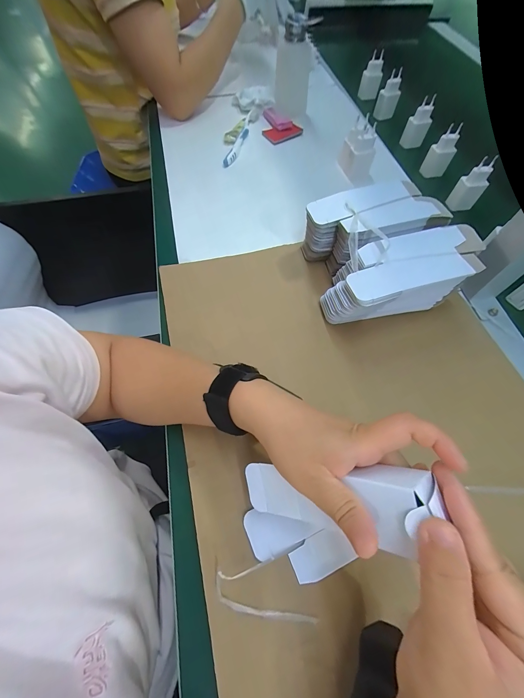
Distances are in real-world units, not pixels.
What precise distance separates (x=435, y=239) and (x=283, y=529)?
35.2 cm

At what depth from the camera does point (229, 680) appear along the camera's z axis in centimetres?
21.3

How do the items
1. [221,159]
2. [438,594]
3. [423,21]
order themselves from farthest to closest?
[423,21], [221,159], [438,594]

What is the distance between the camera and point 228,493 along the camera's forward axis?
0.897ft

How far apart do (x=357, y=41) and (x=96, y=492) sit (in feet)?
4.869

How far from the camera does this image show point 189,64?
547 mm

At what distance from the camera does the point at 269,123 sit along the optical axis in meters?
0.594

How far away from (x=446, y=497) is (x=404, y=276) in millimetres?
224

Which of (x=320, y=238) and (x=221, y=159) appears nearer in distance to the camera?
(x=320, y=238)

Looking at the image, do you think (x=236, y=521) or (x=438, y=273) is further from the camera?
(x=438, y=273)

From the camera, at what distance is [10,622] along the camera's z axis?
0.429 ft

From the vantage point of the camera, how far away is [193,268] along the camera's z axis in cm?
39.4

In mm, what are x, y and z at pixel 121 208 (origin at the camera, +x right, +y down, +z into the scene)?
(-318, -319, 635)

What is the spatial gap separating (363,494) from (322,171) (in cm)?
65.7

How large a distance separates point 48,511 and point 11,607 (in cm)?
4.0

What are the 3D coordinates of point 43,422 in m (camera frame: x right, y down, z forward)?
(-0.139, 0.046, 0.177)

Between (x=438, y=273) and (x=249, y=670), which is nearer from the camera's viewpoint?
(x=249, y=670)

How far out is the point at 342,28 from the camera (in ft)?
3.017

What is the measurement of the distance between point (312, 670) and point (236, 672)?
5.8 centimetres

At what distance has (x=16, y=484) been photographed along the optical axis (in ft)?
0.488

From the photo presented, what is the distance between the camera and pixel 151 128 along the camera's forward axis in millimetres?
613

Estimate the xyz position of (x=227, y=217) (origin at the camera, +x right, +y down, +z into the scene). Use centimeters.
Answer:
(-7.4, -28.0, 59.4)

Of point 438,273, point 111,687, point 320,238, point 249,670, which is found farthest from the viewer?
point 320,238
